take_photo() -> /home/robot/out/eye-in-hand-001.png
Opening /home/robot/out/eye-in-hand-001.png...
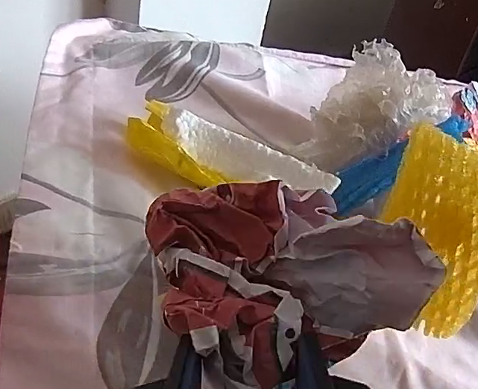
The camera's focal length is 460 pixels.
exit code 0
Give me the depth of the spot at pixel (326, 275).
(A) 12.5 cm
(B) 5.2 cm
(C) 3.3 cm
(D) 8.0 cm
A
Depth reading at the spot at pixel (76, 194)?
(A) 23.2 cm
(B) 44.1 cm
A
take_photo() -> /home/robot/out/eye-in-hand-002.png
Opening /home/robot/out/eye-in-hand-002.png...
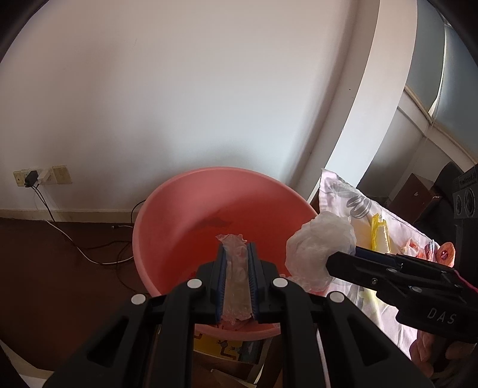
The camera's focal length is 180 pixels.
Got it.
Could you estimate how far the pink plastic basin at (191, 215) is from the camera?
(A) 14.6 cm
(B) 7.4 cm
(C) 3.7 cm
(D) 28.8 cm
D
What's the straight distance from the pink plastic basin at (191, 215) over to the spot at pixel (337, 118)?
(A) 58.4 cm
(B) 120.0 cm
A
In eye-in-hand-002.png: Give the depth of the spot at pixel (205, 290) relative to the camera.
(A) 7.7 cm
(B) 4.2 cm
A
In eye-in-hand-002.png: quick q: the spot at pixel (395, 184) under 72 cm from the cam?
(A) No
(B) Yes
A
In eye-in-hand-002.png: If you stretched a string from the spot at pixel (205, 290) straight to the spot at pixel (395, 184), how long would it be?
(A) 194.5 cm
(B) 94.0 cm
A
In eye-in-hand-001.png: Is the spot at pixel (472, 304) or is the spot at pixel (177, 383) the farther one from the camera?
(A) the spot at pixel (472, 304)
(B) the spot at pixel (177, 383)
A
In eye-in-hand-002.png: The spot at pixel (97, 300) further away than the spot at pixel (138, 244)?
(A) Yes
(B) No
A
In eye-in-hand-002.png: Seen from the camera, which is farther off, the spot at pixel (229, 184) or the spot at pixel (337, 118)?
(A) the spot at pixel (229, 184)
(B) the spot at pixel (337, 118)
B
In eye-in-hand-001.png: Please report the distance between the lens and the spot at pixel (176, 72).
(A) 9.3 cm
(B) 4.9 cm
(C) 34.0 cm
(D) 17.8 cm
C
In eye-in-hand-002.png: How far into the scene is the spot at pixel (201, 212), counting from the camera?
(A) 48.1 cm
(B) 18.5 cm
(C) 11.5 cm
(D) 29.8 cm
D
